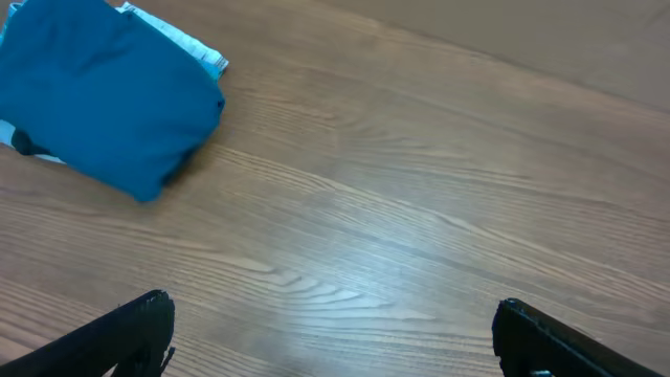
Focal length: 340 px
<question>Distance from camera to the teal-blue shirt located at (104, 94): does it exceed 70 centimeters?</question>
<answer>no</answer>
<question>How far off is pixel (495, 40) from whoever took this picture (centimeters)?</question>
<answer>It's about 67.5 centimeters away.</answer>
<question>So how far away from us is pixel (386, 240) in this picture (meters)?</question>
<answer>0.539 meters.</answer>
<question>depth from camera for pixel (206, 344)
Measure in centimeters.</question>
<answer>I'd say 45.7 centimeters.</answer>
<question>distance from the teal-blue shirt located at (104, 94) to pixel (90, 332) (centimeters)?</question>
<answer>About 46.9 centimeters, straight-line.</answer>
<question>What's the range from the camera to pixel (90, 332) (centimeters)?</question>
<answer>It's about 6.7 centimeters away.</answer>
